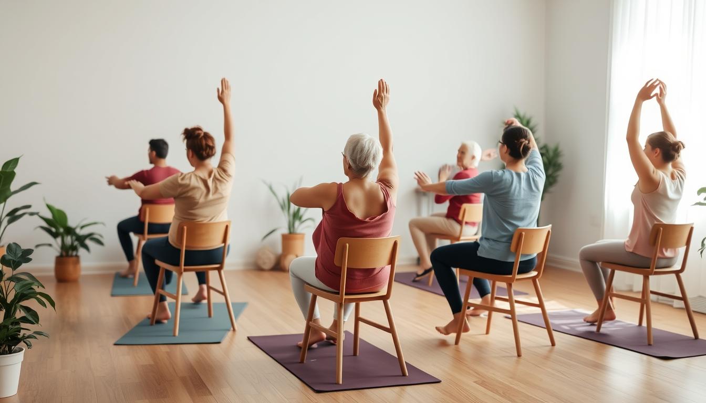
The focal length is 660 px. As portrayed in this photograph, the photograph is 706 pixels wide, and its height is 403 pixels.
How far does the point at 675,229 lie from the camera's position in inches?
148

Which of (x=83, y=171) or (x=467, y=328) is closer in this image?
(x=467, y=328)

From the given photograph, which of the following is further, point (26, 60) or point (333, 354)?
point (26, 60)

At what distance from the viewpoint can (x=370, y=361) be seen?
11.1 ft

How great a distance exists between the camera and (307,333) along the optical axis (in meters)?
3.32

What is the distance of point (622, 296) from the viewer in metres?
3.92

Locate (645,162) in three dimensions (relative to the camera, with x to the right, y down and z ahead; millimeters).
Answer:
(1646, -220, 3732)

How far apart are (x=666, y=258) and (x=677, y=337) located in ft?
1.63

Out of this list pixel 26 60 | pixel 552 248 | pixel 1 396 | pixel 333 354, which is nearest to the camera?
pixel 1 396

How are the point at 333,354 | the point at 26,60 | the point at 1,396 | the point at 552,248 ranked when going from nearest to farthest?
1. the point at 1,396
2. the point at 333,354
3. the point at 26,60
4. the point at 552,248

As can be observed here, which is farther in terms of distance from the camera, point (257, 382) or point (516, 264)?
point (516, 264)

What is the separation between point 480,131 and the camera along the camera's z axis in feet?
24.0

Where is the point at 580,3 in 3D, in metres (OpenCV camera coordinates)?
(2.31, -2.02, 6.75)

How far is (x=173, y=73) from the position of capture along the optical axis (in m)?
6.16

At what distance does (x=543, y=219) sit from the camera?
722 cm

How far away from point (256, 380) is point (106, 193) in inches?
141

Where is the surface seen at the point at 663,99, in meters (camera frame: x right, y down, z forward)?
(1.91, -0.62, 4.07)

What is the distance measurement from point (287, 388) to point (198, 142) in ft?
5.44

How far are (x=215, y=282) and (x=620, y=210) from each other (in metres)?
3.62

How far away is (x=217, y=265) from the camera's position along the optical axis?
4023 mm

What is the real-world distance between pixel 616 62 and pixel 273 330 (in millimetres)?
4053

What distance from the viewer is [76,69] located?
5.88 meters

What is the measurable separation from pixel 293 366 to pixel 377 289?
0.57 meters
